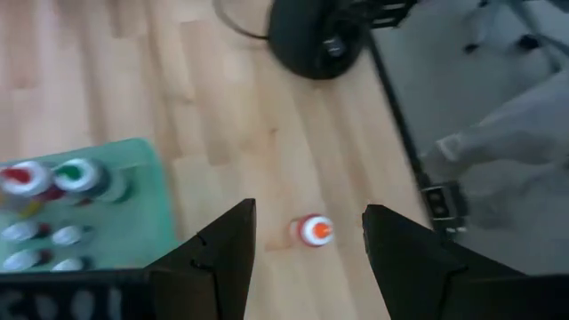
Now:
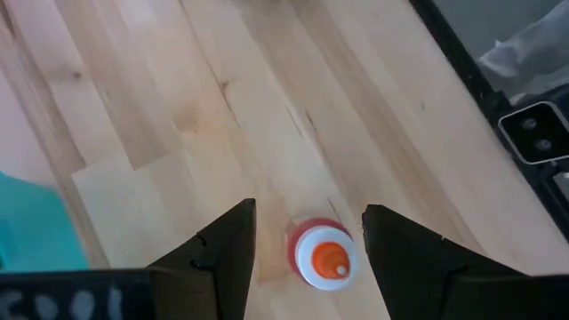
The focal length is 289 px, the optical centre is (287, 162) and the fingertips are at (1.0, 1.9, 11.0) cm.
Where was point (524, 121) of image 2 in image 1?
[433, 194]
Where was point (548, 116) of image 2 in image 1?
[443, 195]
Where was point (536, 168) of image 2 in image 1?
[437, 222]
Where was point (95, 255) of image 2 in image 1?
[176, 210]
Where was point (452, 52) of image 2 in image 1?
[407, 146]
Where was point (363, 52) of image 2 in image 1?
[357, 131]
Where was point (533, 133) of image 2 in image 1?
[436, 202]
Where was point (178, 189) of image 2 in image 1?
[233, 184]
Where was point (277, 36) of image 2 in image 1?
[311, 110]
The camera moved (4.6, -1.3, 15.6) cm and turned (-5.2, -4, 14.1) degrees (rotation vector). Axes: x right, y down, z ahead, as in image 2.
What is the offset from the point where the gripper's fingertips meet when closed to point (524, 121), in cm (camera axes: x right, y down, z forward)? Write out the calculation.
In image 1: (433, 194)
Lens distortion: small
With the camera's turn undone = (433, 194) rotated by (5.2, 4, -14.1) degrees = (459, 128)
Shift in x = 459 - 524 = -65 px
Pixels from centre = 459 - 287 = 172 px
Depth = (focal length · move right - pixels from centre · move ahead) / shift = (289 · 4.6 - 172 · 15.6) / (-65) = (1329.4 - 2683.2) / (-65) = -1353.8 / (-65) = 20.8 cm
Right of the camera ≈ 17.4 cm
Down from the camera ≈ -3.0 cm
Offset = (right, down, depth) - fingertips = (17.4, -3.0, 20.8) - (1.0, 1.9, 11.0) = (16.4, -4.9, 9.8) cm
Between the fingers? no
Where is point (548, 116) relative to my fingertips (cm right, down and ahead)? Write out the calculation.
In image 1: (443, 195)
Lens distortion: small
With the camera's turn undone = (443, 195) rotated by (5.2, 4, -14.1) degrees = (470, 127)
Shift in x = 470 - 548 = -78 px
Pixels from centre = 470 - 287 = 183 px
Depth = (focal length · move right - pixels from centre · move ahead) / shift = (289 · 4.6 - 183 · 15.6) / (-78) = (1329.4 - 2854.8) / (-78) = -1525.4 / (-78) = 19.6 cm
Right of the camera ≈ 18.0 cm
Down from the camera ≈ -3.1 cm
Offset = (right, down, depth) - fingertips = (18.0, -3.1, 19.6) - (1.0, 1.9, 11.0) = (17.0, -5.0, 8.6) cm
Between the fingers? no
